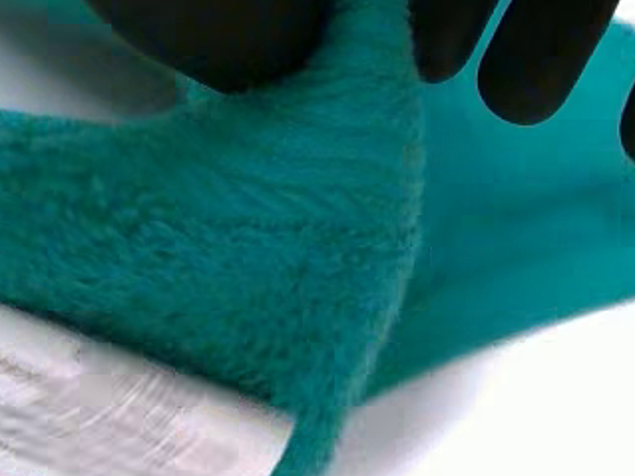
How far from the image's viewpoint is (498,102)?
13.2cm

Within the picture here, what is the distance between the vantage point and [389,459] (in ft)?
0.698

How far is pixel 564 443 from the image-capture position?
0.793ft

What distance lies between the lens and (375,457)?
0.212 metres

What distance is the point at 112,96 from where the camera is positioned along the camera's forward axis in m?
0.222

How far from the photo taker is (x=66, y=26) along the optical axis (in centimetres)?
22.6
